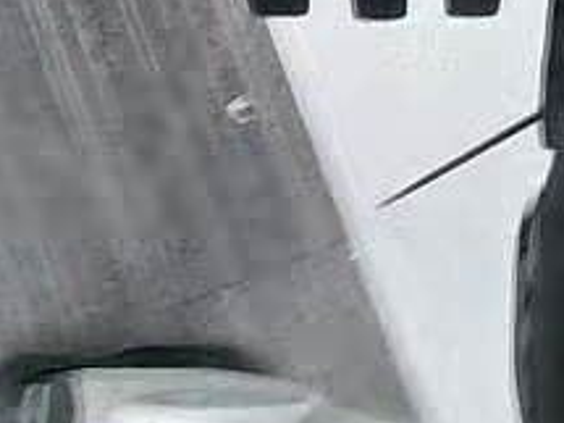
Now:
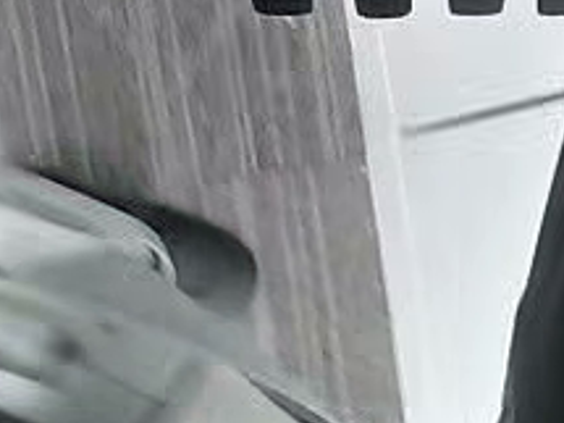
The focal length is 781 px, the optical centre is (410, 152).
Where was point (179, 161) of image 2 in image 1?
[158, 288]
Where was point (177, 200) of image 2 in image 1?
[163, 331]
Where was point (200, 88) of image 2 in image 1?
[166, 206]
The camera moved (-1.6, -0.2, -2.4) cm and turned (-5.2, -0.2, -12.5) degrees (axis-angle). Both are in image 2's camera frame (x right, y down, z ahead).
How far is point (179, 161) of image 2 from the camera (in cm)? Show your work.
In image 1: (158, 288)
Lens distortion: small
With the camera's turn undone = (158, 288) rotated by (5.2, 0.2, 12.5) degrees = (148, 160)
Parallax in x = 148 - 179 = -31 px
Pixels from centre = 148 - 410 = -262 px
Depth = (focal length · move right - pixels from centre · move ahead) / parallax = (781 · (-1.6) - (-262) · (-2.4)) / (-31) = (-1249.6 - 628.8) / (-31) = -1878.4 / (-31) = 60.6 cm
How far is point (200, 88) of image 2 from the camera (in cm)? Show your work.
In image 1: (166, 206)
Lens distortion: small
With the camera's turn undone = (166, 206) rotated by (5.2, 0.2, 12.5) degrees = (171, 82)
Parallax in x = 171 - 200 = -29 px
Pixels from centre = 171 - 410 = -239 px
Depth = (focal length · move right - pixels from centre · move ahead) / parallax = (781 · (-1.6) - (-239) · (-2.4)) / (-29) = (-1249.6 - 573.6) / (-29) = -1823.2 / (-29) = 62.9 cm
